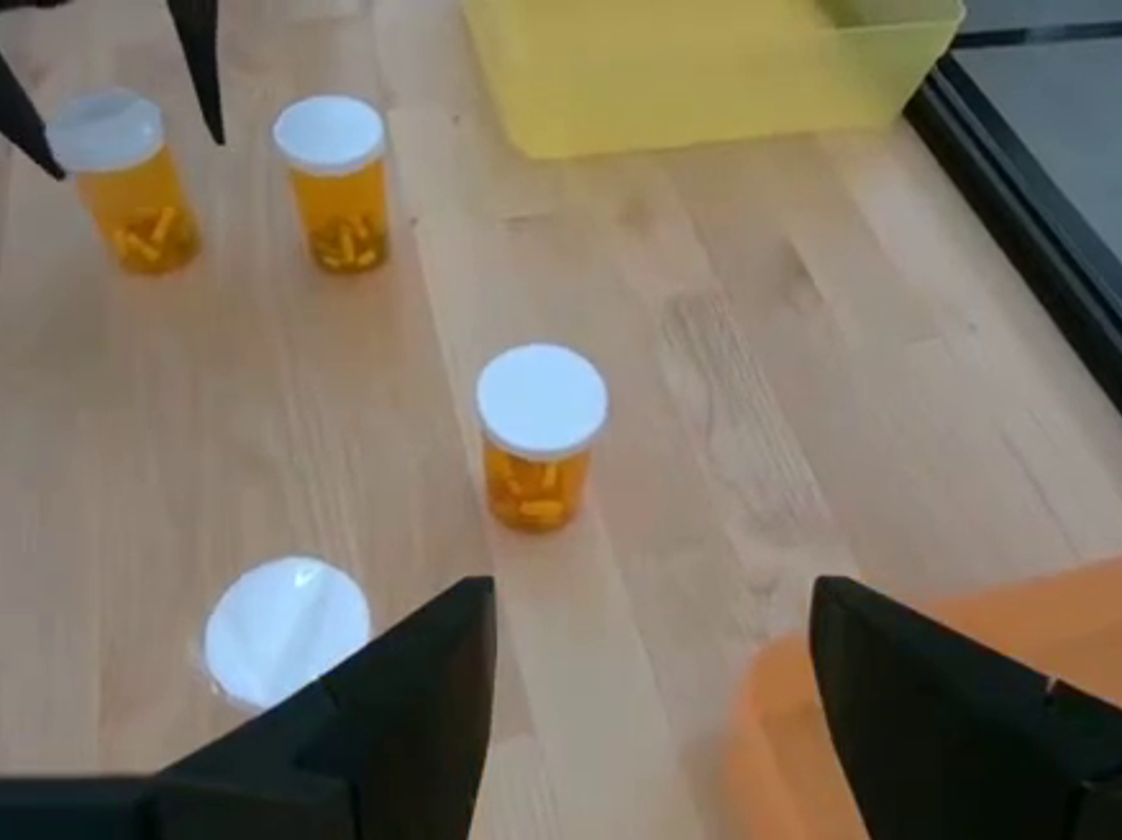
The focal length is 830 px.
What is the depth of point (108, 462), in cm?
32.7
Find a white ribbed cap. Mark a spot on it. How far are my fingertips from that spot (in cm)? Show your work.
Where the fingertips would meet: pixel (651, 607), depth ~ 10.9 cm
White ribbed cap: pixel (103, 129), depth ~ 33.2 cm
Forward = object depth - fingertip depth = 33.2 - 10.9 = 22.3 cm
Right of the fingertips ~ -19.9 cm
Down from the fingertips ~ -15.4 cm
Distance = sqrt(forward**2 + right**2 + down**2) = sqrt(22.3**2 + (-19.9)**2 + (-15.4)**2) = 33.6 cm
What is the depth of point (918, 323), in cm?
40.1
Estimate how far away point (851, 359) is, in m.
0.385
